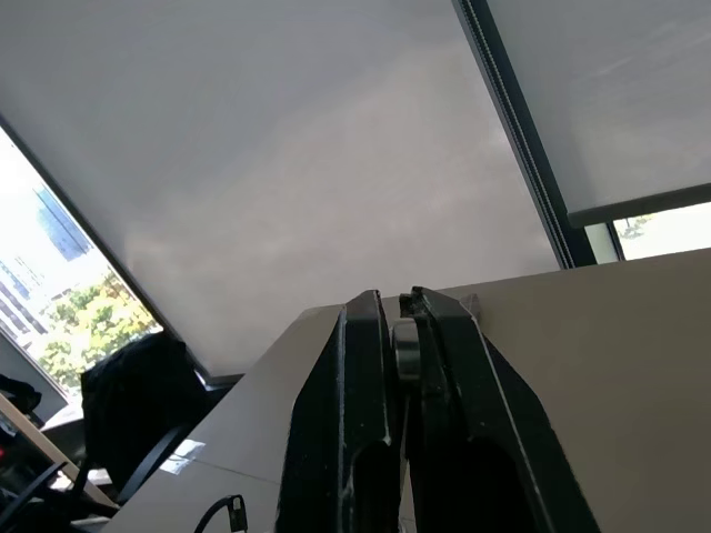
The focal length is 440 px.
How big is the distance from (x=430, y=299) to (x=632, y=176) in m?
0.740

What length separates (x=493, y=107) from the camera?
71.9cm

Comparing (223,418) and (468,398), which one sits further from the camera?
(223,418)

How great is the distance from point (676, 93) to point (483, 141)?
27.0 centimetres

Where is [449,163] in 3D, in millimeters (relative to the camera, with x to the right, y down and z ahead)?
(181, -186, 806)

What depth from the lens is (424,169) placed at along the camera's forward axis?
0.830m

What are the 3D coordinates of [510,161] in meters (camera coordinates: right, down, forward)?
(0.279, -0.181, 0.764)

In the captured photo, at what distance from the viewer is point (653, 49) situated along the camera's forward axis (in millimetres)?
568

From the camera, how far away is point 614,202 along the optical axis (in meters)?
0.712

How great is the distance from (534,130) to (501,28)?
6.35 inches

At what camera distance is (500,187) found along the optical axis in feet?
2.616

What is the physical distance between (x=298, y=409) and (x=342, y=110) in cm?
81.5

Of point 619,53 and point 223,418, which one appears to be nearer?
point 619,53

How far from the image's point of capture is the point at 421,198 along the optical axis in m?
0.872

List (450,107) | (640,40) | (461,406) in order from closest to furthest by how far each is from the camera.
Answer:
(461,406)
(640,40)
(450,107)

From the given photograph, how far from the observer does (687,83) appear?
574mm

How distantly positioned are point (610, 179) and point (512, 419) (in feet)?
2.505

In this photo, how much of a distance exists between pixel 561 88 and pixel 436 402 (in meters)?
0.719

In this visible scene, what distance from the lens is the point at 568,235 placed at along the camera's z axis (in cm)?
77.5

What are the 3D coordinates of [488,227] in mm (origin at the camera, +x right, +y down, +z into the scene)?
(266, -74, 850)

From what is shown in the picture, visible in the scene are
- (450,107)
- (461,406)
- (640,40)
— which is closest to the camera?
(461,406)

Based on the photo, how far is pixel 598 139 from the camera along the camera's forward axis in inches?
26.54
